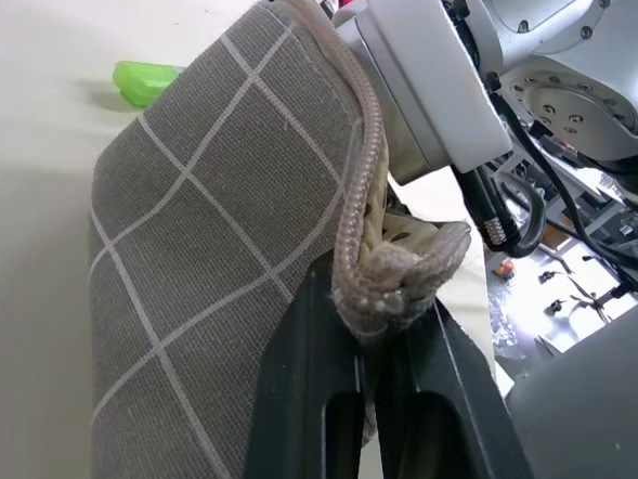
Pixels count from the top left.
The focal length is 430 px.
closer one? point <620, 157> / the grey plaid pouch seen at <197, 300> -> The grey plaid pouch seen at <197, 300> is closest.
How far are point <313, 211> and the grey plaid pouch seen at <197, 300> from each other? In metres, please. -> 0.036 m
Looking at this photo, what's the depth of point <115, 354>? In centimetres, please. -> Close to 11.4 cm.
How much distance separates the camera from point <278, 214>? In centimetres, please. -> That's 10.6 cm.
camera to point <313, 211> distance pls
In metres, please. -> Point <313, 211> sits about 0.102 m away.
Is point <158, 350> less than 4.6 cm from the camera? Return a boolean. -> false
